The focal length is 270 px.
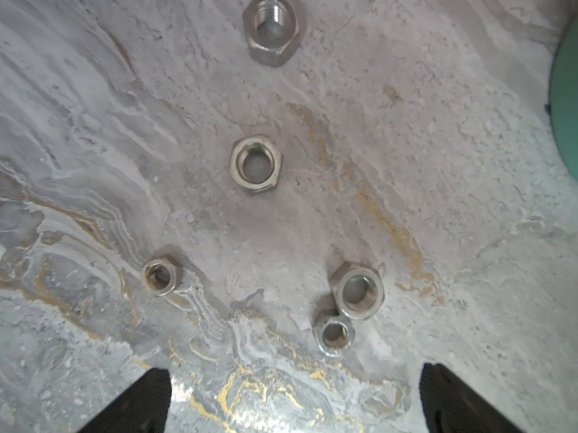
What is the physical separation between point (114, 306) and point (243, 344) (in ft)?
0.216

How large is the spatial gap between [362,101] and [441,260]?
88 mm

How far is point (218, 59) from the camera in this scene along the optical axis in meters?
0.131

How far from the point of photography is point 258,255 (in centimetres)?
13.4

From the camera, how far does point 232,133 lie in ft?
0.434

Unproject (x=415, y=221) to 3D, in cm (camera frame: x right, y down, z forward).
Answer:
(6.6, 0.2, 13.6)

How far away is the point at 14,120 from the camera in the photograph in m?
0.129

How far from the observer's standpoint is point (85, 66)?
129mm

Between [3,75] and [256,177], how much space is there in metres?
0.124

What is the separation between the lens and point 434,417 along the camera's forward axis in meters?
0.084

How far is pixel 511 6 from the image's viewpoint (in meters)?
0.135

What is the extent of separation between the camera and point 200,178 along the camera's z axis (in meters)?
0.132

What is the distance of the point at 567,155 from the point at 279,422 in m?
0.197

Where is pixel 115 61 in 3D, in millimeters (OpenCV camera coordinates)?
(-82, -69, 130)

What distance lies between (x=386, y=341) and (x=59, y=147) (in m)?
0.185

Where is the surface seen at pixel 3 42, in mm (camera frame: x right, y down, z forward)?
(-131, -76, 128)

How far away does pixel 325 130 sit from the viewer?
13.4 cm

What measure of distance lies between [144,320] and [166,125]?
90 millimetres
